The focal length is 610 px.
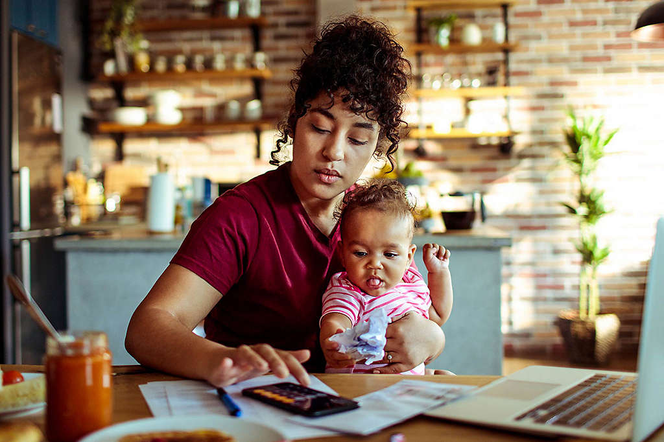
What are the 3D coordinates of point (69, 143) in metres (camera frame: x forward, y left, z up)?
(4.80, 2.05, 0.61)

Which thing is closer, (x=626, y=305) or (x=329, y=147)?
(x=329, y=147)

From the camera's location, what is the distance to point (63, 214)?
445cm

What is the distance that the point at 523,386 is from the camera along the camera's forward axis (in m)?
1.01

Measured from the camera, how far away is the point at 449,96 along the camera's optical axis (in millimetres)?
4785

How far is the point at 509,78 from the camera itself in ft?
15.6

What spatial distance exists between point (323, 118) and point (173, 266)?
491 mm

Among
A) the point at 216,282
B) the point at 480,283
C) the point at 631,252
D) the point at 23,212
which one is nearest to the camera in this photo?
the point at 216,282

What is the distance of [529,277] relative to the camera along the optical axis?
468 centimetres

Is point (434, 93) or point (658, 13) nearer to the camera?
point (658, 13)

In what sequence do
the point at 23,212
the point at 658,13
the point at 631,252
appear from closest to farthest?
the point at 658,13 < the point at 23,212 < the point at 631,252

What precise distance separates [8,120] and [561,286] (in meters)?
3.94

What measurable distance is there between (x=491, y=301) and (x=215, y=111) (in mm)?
3066

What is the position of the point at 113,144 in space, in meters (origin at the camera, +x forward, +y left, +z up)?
(5.20, 1.85, 0.65)

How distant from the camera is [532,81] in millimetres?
4734

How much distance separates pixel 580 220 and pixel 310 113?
139 inches

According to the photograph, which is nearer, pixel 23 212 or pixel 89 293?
pixel 89 293

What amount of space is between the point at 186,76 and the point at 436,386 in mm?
4311

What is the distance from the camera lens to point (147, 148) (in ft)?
16.9

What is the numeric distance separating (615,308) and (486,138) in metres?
1.59

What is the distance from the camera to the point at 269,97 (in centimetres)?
504

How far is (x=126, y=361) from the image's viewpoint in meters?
2.92

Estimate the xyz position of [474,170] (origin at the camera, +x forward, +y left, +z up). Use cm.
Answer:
(479, -111, 40)
